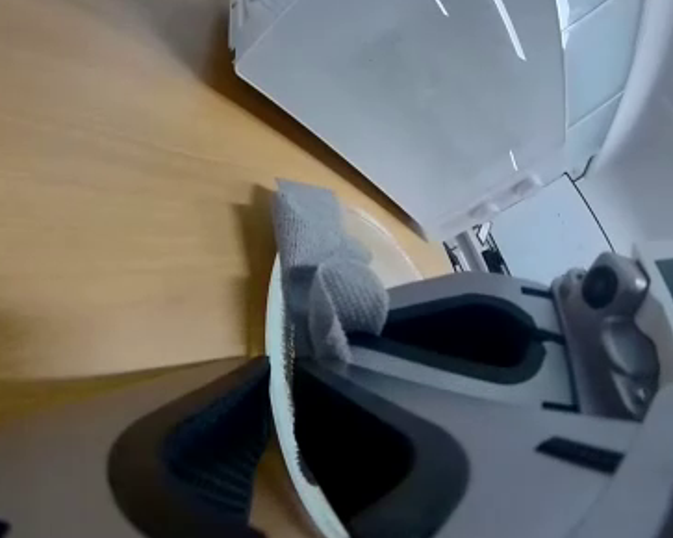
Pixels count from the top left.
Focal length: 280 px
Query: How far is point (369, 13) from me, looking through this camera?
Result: I'd estimate 143 mm.
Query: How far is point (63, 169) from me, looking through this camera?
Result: I'd estimate 70 mm.
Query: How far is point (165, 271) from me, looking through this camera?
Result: I'd estimate 98 mm.
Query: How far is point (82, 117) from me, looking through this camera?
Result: I'd estimate 80 mm.
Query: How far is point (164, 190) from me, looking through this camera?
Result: I'd estimate 108 mm.
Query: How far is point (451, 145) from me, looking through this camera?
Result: I'd estimate 284 mm.
